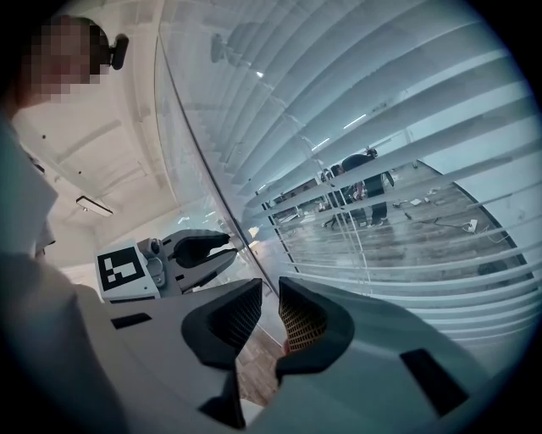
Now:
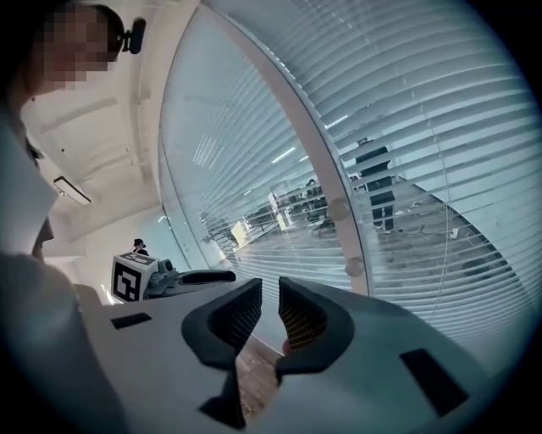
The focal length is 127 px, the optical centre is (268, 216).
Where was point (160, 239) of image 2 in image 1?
hidden
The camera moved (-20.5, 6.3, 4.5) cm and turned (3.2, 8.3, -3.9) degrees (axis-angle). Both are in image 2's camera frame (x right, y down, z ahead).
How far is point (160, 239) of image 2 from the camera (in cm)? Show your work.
Match in image 1: hidden, so can't triangulate
Depth by eye ≈ 320.9 cm
